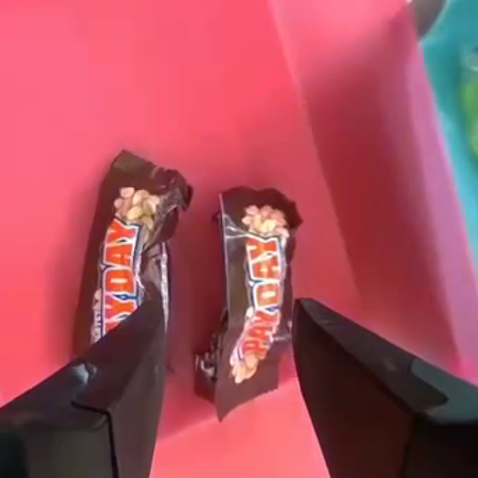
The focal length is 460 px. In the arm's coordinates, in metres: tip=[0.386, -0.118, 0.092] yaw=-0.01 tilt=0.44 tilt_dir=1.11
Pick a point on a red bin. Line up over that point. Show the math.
Red bin: pixel (4, 123)
Going straight down, the gripper lands at: (179, 296)
Gap right in the picture ≈ -0.073 m
Gap up in the picture ≈ 0.070 m
Picture right, in the arm's axes = (cos(yaw), sin(yaw)) = (cos(-0.01), sin(-0.01)) = (1.000, -0.010)
Picture up, in the arm's axes = (-sin(yaw), cos(yaw)) = (0.010, 1.000)
Move = gap right × picture right + gap up × picture up = -0.073 × (1.000, -0.010) + 0.070 × (0.010, 1.000) = (-0.072, 0.071) m
New position = tip + move = (0.386, -0.118) + (-0.072, 0.071) = (0.314, -0.047) m
Length of the move = √((-0.072)² + 0.071²) = 0.101 m
Already lined up (within 0.02 m)? 0.101 ≥ 0.02, so no
